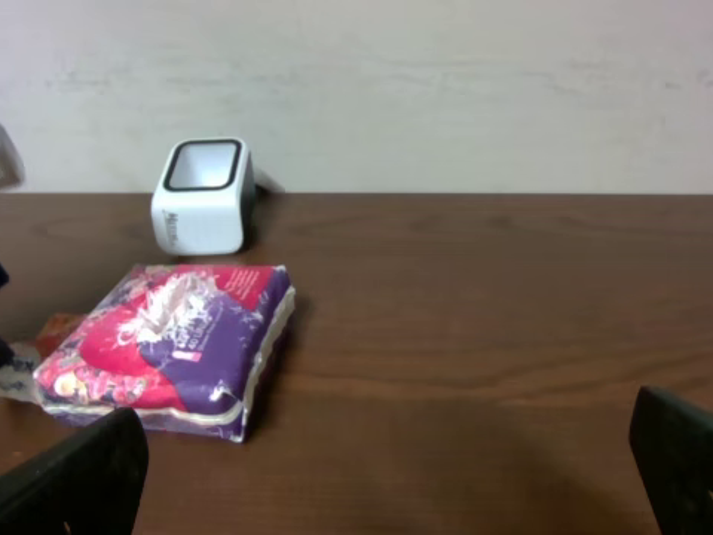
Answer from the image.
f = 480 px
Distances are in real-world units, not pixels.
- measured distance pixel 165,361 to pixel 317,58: 15.5 inches
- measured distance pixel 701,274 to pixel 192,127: 22.6 inches
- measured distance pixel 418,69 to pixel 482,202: 6.7 inches
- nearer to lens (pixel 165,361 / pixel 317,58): pixel 165,361
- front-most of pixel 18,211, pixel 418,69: pixel 418,69
